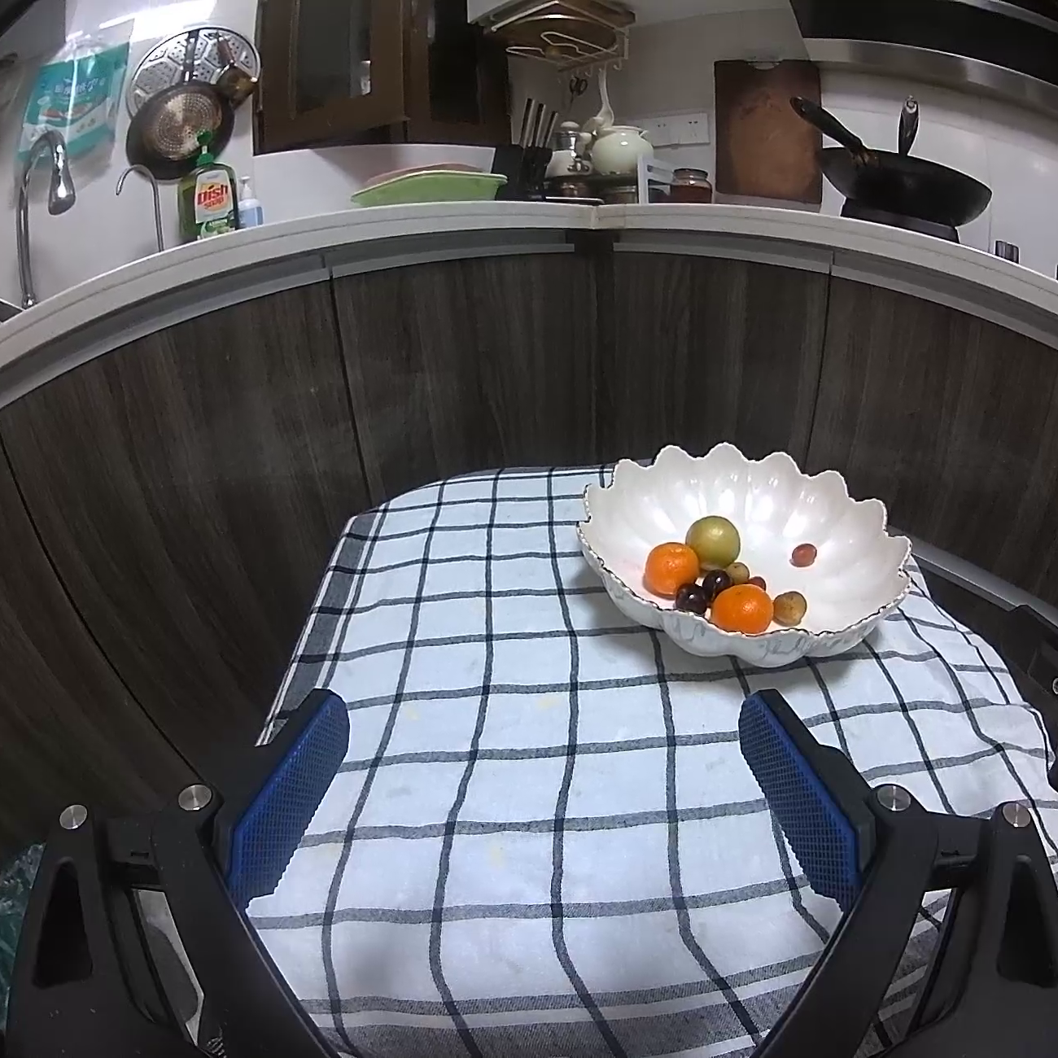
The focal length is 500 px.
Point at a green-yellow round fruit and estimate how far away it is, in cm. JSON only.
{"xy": [714, 538], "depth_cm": 39.9}
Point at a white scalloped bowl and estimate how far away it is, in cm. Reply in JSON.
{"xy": [782, 509], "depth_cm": 46.7}
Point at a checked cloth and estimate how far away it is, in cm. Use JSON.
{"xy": [542, 854], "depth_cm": 23.5}
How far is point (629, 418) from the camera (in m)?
0.82
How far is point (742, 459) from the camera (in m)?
0.49
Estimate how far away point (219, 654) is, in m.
0.52
